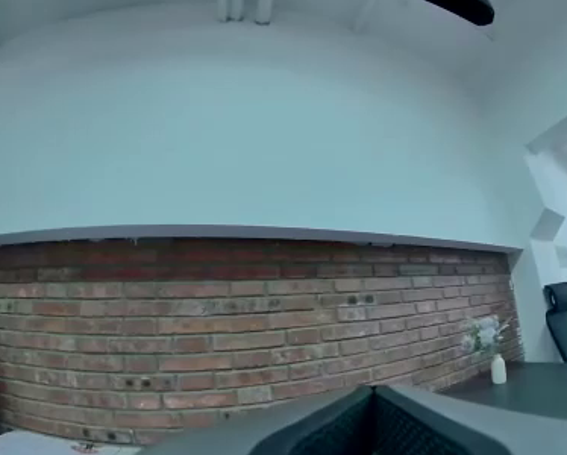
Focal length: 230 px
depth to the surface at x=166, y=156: 30 inches.
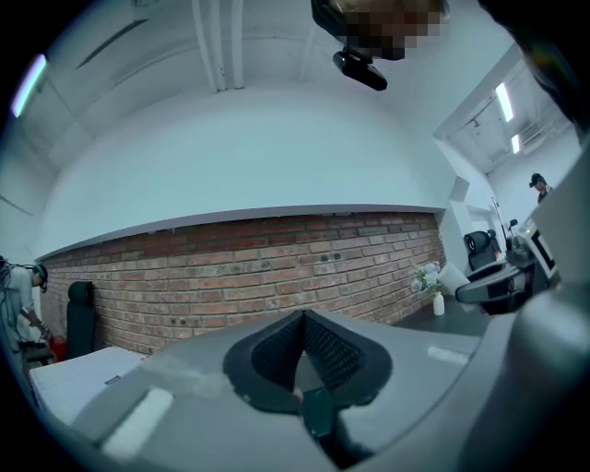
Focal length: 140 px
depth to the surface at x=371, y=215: 31 inches.
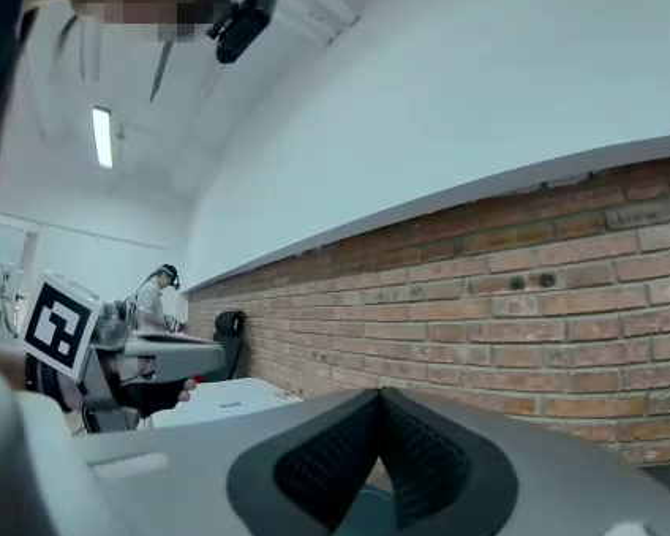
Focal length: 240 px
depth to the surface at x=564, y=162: 12 inches.
